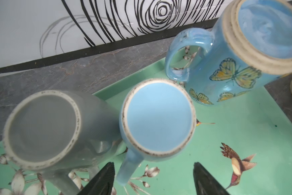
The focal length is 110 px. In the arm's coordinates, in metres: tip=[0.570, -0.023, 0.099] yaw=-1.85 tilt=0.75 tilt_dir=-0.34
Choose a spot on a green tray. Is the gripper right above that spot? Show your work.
Green tray: at (255, 130)
Spot straight below the gripper: (149, 153)
Offset right in the image: about 0.185 m
Offset up in the image: about 0.032 m
Image right, in the arm's axes = (cos(yaw), sin(yaw)) = (cos(-1.85), sin(-1.85)) = (-0.276, -0.961)
Image up, in the arm's axes = (-sin(yaw), cos(yaw)) = (0.961, -0.276)
Move = offset right * image right + offset up * image up = 0.185 * (-0.276, -0.961) + 0.032 * (0.961, -0.276) = (-0.020, -0.187) m
Target = tip + move = (0.570, -0.023) + (-0.020, -0.187) = (0.550, -0.210) m
Distance to move = sqrt((-0.020)^2 + (-0.187)^2) = 0.188 m
Lined up (within 0.02 m)? 0.188 >= 0.02, so no
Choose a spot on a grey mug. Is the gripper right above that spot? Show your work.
Grey mug: at (42, 125)
Spot straight below the gripper: (149, 153)
Offset right in the image: about -0.082 m
Offset up in the image: about 0.032 m
Image right, in the arm's axes = (cos(yaw), sin(yaw)) = (cos(-1.85), sin(-1.85)) = (-0.276, -0.961)
Image up, in the arm's axes = (-sin(yaw), cos(yaw)) = (0.961, -0.276)
Move = offset right * image right + offset up * image up = -0.082 * (-0.276, -0.961) + 0.032 * (0.961, -0.276) = (0.053, 0.070) m
Target = tip + move = (0.570, -0.023) + (0.053, 0.070) = (0.623, 0.047) m
Distance to move = sqrt(0.053^2 + 0.070^2) = 0.088 m
Lined up (within 0.02 m)? 0.088 >= 0.02, so no
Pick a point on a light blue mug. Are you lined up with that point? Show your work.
Light blue mug: at (159, 119)
Spot straight below the gripper: (149, 153)
Offset right in the image: about 0.004 m
Offset up in the image: about 0.036 m
Image right, in the arm's axes = (cos(yaw), sin(yaw)) = (cos(-1.85), sin(-1.85)) = (-0.276, -0.961)
Image up, in the arm's axes = (-sin(yaw), cos(yaw)) = (0.961, -0.276)
Move = offset right * image right + offset up * image up = 0.004 * (-0.276, -0.961) + 0.036 * (0.961, -0.276) = (0.033, -0.014) m
Target = tip + move = (0.570, -0.023) + (0.033, -0.014) = (0.603, -0.037) m
Distance to move = sqrt(0.033^2 + (-0.014)^2) = 0.036 m
Lined up (within 0.02 m)? 0.036 >= 0.02, so no
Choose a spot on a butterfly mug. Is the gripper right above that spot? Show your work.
Butterfly mug: at (238, 70)
Spot straight below the gripper: (149, 153)
Offset right in the image: about 0.080 m
Offset up in the image: about 0.079 m
Image right, in the arm's axes = (cos(yaw), sin(yaw)) = (cos(-1.85), sin(-1.85)) = (-0.276, -0.961)
Image up, in the arm's axes = (-sin(yaw), cos(yaw)) = (0.961, -0.276)
Move = offset right * image right + offset up * image up = 0.080 * (-0.276, -0.961) + 0.079 * (0.961, -0.276) = (0.054, -0.099) m
Target = tip + move = (0.570, -0.023) + (0.054, -0.099) = (0.624, -0.122) m
Distance to move = sqrt(0.054^2 + (-0.099)^2) = 0.113 m
Lined up (within 0.02 m)? 0.113 >= 0.02, so no
